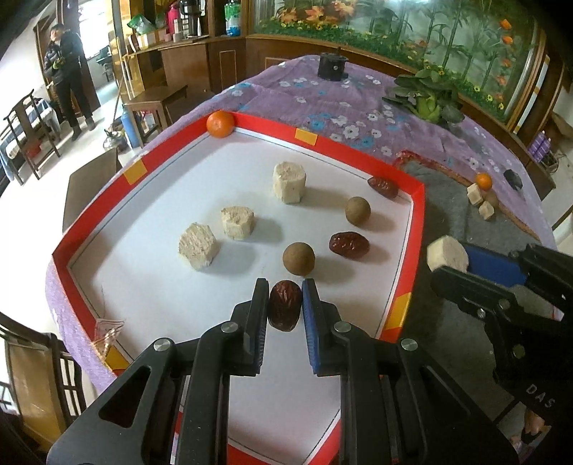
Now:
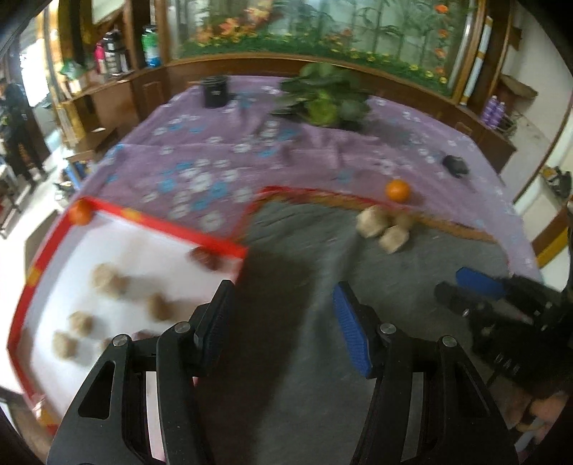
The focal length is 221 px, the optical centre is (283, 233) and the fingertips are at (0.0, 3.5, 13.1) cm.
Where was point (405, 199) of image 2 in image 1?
[488, 188]
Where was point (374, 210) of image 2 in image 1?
[477, 186]
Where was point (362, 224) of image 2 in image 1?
[471, 193]
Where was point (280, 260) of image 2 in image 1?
[427, 201]
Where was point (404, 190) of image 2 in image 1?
[489, 181]
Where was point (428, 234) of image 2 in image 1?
[502, 217]
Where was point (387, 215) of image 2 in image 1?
[482, 193]
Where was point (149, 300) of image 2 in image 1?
[353, 203]
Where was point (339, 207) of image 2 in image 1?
[454, 179]
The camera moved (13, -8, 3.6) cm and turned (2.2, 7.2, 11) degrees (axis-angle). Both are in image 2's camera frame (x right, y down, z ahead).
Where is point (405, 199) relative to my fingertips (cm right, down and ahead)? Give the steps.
Same point in image 1: (488, 188)
Lens distortion: too large to triangulate
Depth by eye ≈ 24.2 cm
Right of the camera ≈ 15.0 cm
Down from the camera ≈ -4.3 cm
Offset = (right, down, depth) − fingertips = (15.0, -4.3, 24.2) − (0.0, 3.5, 13.1) = (15.0, -7.8, 11.1) cm
Would the fingertips close on that exact spot? no
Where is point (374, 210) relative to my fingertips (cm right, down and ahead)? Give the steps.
Same point in image 1: (477, 186)
Lens distortion: too large to triangulate
Depth by eye ≈ 20.8 cm
Right of the camera ≈ 9.0 cm
Down from the camera ≈ -2.3 cm
Offset = (right, down, depth) − fingertips = (9.0, -2.3, 20.8) − (0.0, 3.5, 13.1) = (9.0, -5.8, 7.7) cm
Would the fingertips close on that exact spot? no
